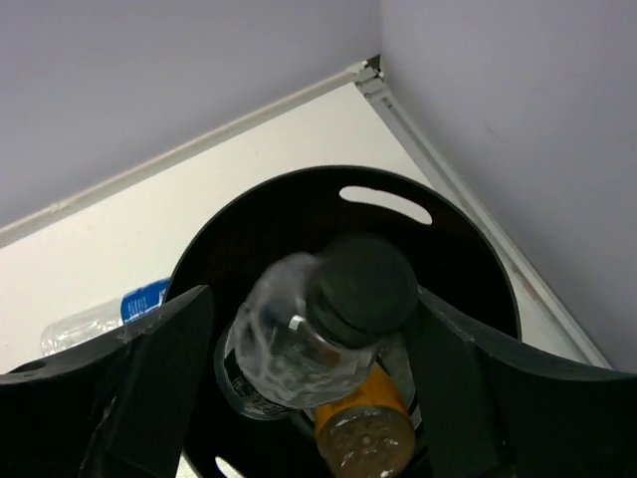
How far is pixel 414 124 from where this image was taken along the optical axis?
582 mm

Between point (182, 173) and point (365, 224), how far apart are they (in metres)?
0.379

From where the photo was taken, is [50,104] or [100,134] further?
[100,134]

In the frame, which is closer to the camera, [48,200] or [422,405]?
[422,405]

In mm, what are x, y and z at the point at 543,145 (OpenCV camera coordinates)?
(222, -95, 387)

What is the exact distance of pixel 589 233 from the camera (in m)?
0.380

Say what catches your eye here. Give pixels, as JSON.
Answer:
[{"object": "blurred dark-capped bottle", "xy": [300, 340]}]

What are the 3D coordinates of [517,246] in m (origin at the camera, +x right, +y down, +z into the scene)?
(0.246, 0.006, 0.491)

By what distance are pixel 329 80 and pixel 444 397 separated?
23.79 inches

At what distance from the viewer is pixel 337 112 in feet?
1.933

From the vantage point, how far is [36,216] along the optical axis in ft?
1.905

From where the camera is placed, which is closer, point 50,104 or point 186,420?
point 186,420

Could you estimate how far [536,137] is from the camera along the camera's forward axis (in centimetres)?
39.1

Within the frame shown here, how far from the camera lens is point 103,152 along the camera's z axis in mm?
556

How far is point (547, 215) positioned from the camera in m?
0.426

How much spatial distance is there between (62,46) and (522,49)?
0.474m

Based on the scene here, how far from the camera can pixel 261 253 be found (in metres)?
0.282

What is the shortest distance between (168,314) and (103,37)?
0.457 m
